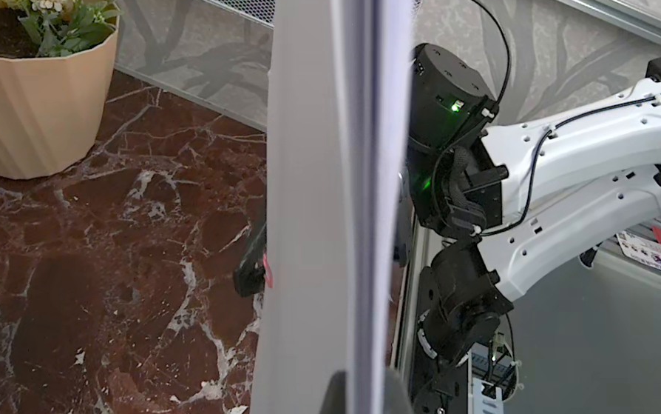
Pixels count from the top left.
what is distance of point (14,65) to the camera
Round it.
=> about 50 centimeters
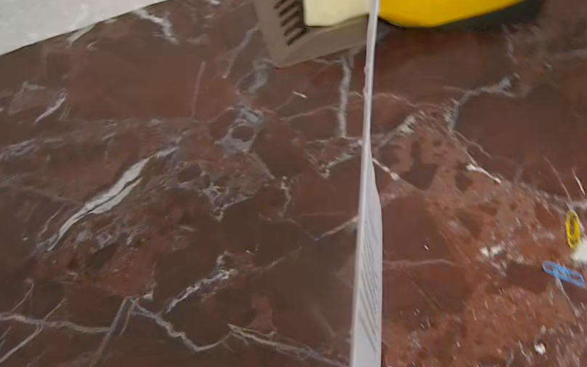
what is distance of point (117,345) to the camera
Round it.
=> about 35 centimeters
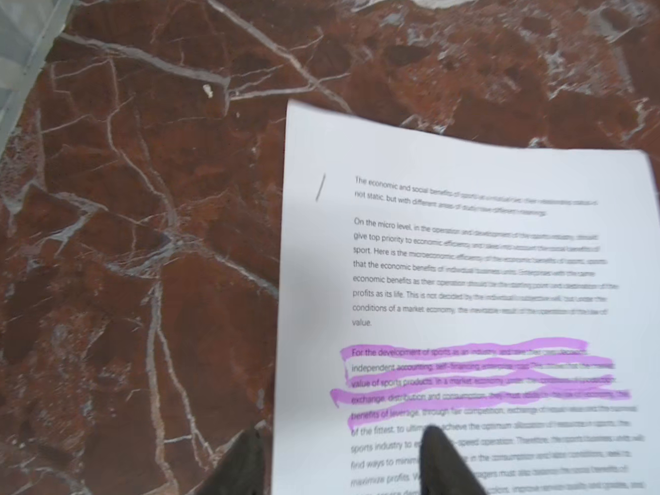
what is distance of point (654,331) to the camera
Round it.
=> about 17 centimeters
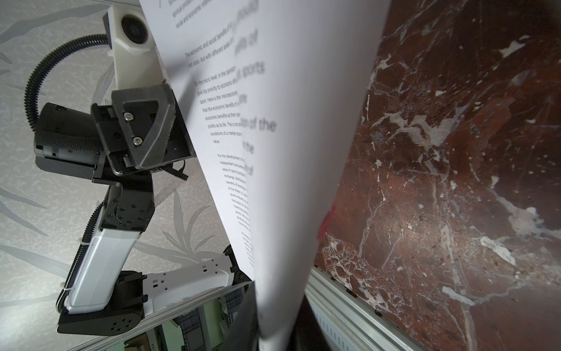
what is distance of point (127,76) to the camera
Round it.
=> about 19 centimeters
